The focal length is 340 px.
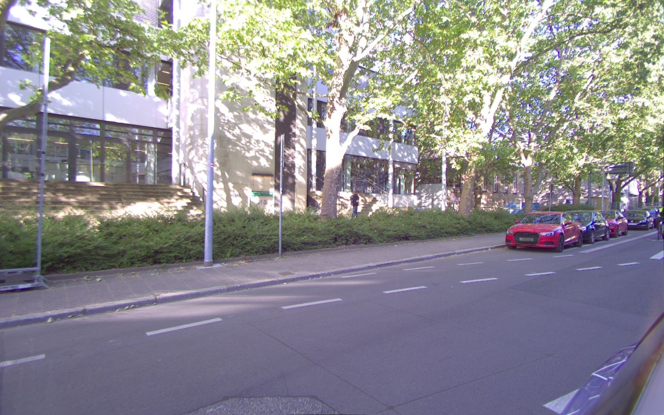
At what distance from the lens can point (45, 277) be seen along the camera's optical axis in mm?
6171

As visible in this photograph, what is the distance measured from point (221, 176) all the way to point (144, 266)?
9854 millimetres

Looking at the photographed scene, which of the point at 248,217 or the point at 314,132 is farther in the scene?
the point at 314,132

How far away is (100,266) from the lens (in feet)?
22.6

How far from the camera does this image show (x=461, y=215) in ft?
55.1

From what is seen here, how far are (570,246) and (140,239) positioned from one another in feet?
48.7

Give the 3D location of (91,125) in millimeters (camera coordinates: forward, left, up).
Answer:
(21369, 14685, 4682)

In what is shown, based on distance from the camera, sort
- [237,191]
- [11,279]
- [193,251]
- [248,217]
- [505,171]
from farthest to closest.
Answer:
[505,171] > [237,191] > [248,217] > [193,251] > [11,279]

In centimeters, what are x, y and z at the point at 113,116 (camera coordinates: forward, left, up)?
(1790, 1116, 437)

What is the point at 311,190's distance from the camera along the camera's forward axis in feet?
69.3

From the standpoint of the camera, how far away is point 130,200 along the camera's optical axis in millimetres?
13728

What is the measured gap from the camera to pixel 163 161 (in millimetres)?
21445

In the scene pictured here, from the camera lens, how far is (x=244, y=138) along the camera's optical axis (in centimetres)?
1741

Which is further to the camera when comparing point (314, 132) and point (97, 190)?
point (314, 132)

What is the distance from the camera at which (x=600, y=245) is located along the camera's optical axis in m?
13.7

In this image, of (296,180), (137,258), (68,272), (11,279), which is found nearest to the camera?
(11,279)

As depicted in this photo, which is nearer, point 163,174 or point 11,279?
point 11,279

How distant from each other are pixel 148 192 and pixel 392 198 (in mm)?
17119

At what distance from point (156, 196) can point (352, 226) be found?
8.78 m

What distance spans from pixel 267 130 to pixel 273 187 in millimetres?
2915

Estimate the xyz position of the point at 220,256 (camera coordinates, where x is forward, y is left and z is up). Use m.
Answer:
(8.46, 2.63, -1.26)

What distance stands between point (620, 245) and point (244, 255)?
14.7 meters

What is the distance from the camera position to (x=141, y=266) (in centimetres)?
723
